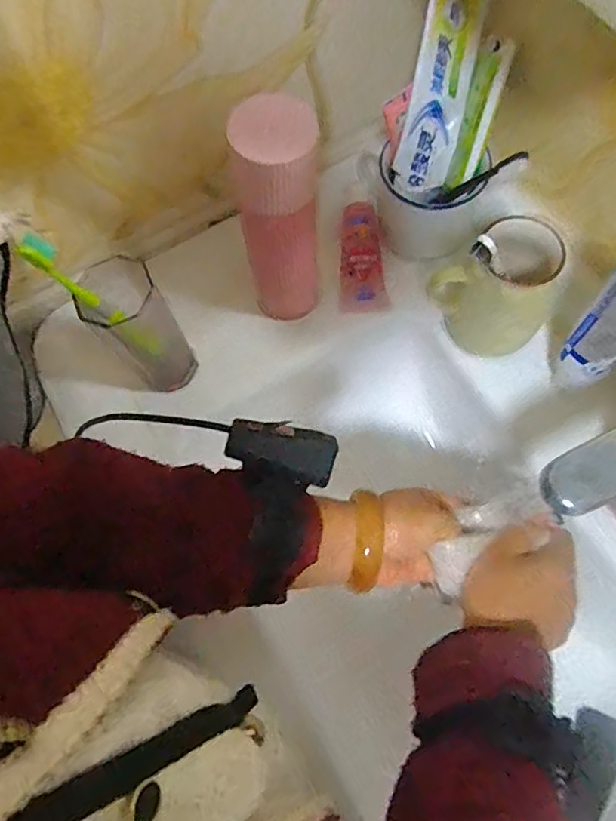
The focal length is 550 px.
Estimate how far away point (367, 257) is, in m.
0.538
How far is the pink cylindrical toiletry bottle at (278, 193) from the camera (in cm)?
44.7
